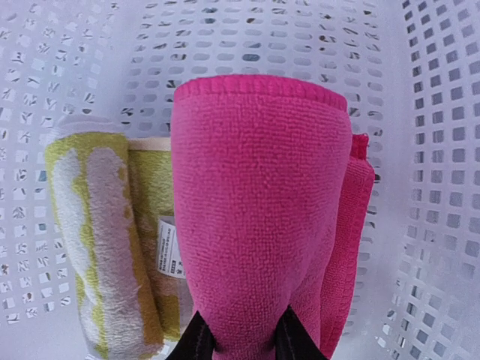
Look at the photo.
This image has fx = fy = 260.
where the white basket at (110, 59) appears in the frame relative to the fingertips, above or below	above
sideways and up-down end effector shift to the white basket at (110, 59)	9.1 cm to the left; 9.8 cm up
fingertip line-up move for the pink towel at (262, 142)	0.4 cm to the right; 6.8 cm up
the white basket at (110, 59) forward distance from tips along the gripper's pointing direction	10.7 cm
